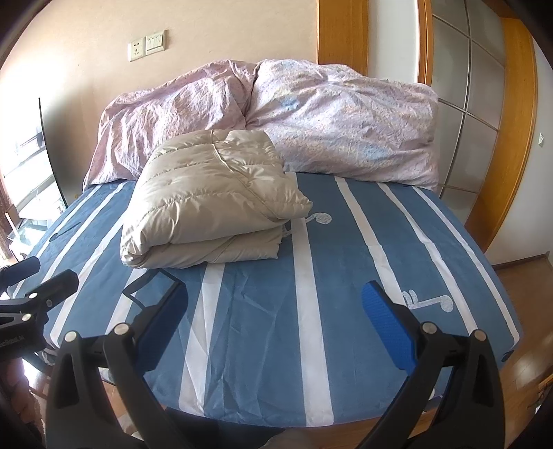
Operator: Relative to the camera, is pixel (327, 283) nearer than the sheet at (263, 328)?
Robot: No
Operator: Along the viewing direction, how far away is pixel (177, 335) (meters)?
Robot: 0.215 meters.
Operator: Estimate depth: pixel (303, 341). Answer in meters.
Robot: 0.218 meters or so.
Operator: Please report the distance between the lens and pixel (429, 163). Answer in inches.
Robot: Approximately 20.1 inches.
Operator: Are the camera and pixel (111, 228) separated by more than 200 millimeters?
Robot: Yes
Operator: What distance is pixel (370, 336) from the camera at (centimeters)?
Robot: Maybe 21.7 centimeters.
